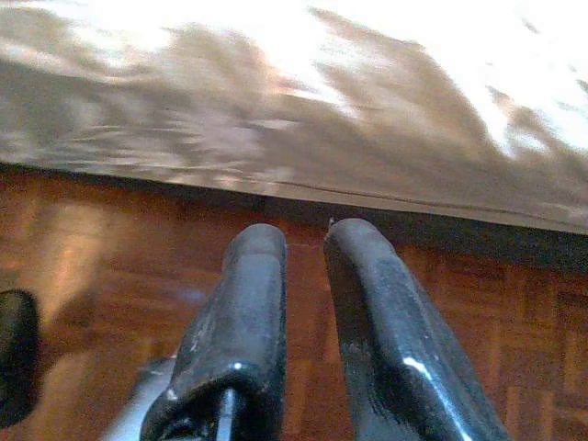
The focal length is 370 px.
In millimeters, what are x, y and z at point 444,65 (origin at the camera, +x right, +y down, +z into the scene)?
(119, -117, 286)

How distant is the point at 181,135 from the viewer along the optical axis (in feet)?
1.165

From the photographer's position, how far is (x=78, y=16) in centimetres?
25.4

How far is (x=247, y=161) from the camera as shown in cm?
39.3

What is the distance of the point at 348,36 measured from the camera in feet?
0.900

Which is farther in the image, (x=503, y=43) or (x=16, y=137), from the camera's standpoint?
(x=16, y=137)

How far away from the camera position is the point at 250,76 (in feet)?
0.924

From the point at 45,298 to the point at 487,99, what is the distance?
2.301ft

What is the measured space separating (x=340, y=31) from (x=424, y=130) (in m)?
0.110

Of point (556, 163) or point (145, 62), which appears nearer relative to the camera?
point (145, 62)

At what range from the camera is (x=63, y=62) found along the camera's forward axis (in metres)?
0.269

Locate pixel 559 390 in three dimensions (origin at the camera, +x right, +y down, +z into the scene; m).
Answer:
(0.628, 0.412, 0.857)

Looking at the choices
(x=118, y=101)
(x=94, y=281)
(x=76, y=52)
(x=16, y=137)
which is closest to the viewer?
(x=76, y=52)

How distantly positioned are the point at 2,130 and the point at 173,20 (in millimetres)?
226

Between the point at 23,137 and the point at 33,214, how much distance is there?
32.0cm

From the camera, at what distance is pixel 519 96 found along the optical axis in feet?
0.984

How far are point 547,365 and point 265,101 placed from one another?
946 millimetres

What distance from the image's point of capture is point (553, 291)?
0.864m

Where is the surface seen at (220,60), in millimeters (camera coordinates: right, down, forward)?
(-54, -116, 274)

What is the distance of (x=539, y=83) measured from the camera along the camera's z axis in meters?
0.298

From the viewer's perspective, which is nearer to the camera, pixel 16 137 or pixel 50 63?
pixel 50 63

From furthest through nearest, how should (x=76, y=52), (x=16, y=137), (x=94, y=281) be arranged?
(x=94, y=281) > (x=16, y=137) > (x=76, y=52)

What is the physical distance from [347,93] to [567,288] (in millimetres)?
883
